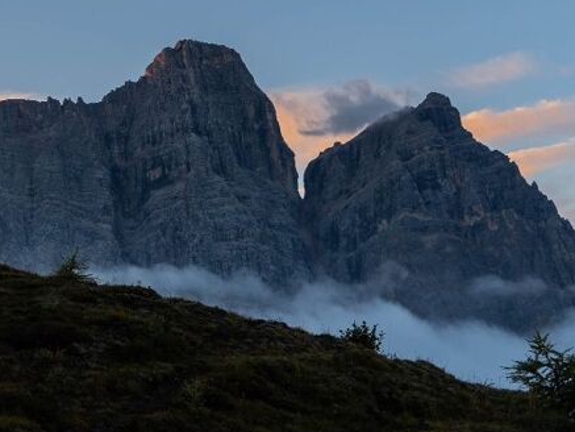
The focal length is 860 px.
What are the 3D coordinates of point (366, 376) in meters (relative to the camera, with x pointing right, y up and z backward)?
(2.69, -5.53, -30.39)

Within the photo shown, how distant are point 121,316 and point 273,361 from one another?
19.3 feet

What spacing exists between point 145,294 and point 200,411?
12.6 metres

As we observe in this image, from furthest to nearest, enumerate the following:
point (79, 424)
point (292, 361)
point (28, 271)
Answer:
point (28, 271) > point (292, 361) > point (79, 424)

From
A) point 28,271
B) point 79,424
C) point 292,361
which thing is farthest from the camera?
point 28,271

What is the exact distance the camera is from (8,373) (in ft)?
81.7

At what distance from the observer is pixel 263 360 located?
28616 millimetres

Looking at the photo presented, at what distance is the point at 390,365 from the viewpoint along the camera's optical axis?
109 ft

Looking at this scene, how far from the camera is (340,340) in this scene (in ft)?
119

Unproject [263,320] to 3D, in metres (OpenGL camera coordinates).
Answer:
(-1.06, -4.53, -37.53)

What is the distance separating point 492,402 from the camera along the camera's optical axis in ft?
105

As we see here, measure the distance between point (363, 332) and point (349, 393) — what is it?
10.6m

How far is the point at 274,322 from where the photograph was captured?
3816 centimetres

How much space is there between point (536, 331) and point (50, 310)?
17.8 meters

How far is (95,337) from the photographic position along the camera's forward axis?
2835cm

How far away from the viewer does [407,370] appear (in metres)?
33.5

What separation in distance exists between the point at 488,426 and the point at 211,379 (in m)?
8.76

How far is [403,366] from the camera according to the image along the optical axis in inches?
1343

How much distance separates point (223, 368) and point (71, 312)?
21.3 ft

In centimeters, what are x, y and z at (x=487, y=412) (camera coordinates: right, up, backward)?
(672, -664, -3004)

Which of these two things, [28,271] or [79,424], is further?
[28,271]

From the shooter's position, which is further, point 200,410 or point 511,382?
point 511,382
